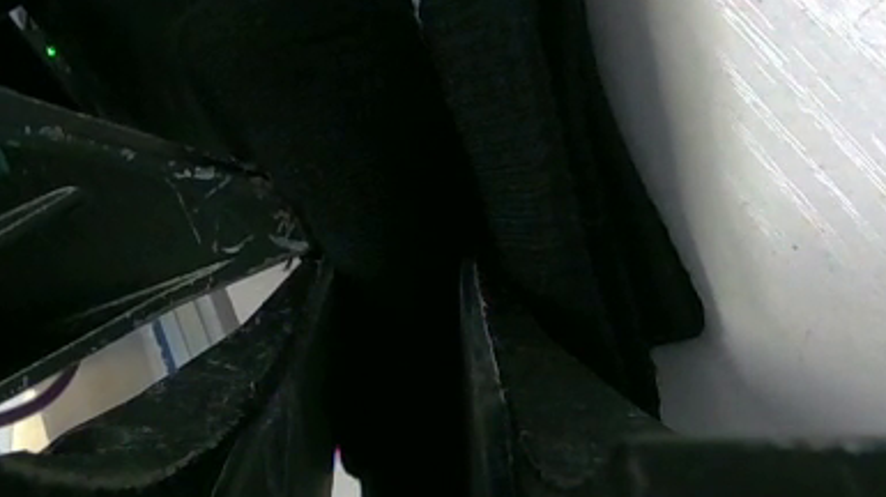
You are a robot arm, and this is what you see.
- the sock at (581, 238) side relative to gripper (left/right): right
